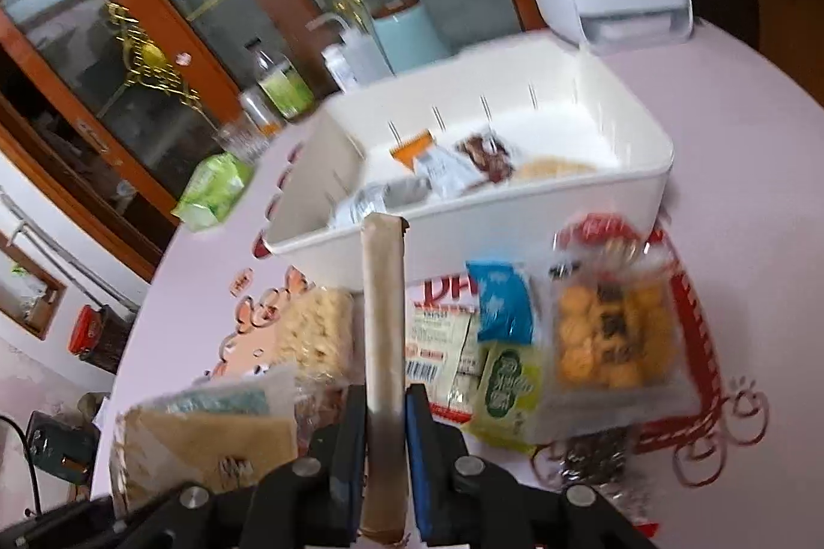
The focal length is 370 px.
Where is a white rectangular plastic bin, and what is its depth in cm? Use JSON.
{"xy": [472, 221], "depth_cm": 22.8}
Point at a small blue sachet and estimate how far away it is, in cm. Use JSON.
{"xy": [497, 306], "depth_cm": 22.4}
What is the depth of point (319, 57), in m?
0.613
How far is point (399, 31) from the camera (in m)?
0.467
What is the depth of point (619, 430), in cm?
16.4
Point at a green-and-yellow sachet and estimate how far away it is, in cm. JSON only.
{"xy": [503, 377], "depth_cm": 21.4}
